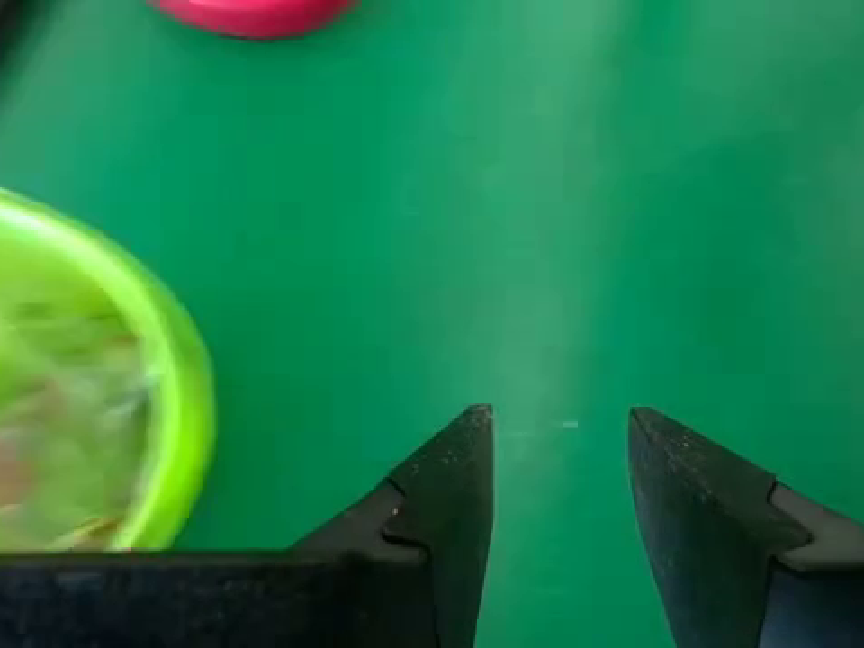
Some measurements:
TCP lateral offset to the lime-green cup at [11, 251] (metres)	0.193 left
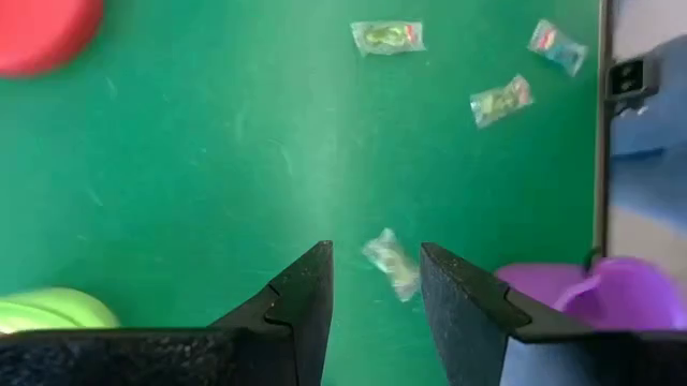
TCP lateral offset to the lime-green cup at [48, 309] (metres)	0.203 left
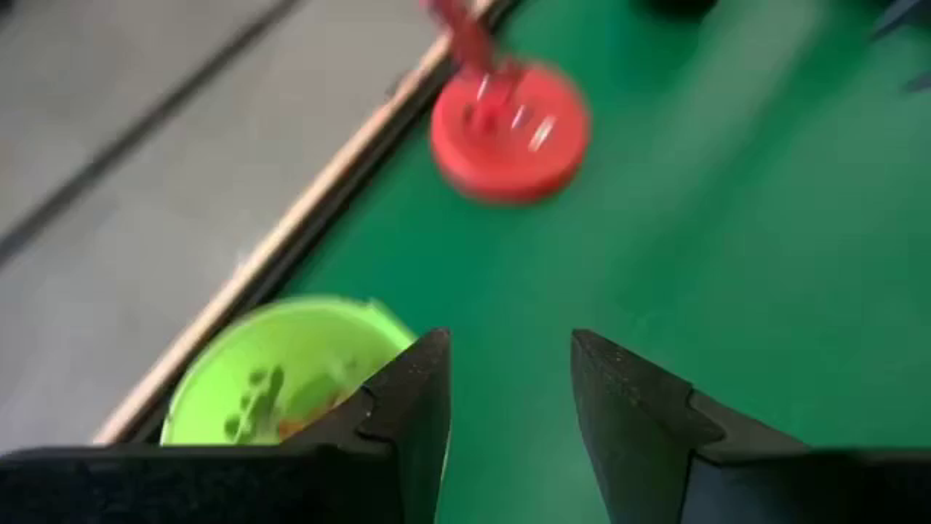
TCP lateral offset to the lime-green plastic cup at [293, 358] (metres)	0.134 left
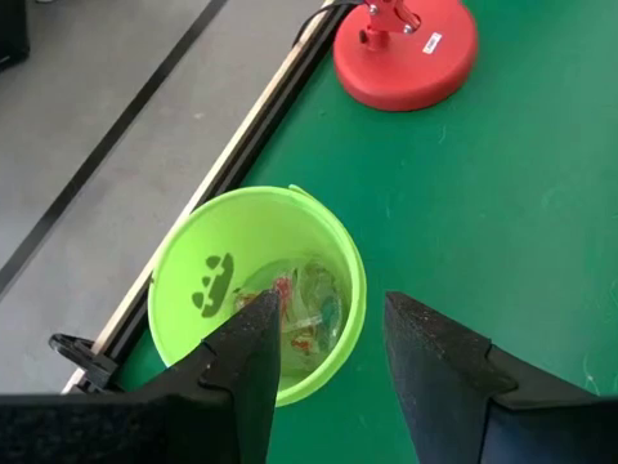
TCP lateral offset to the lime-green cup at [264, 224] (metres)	0.037 left
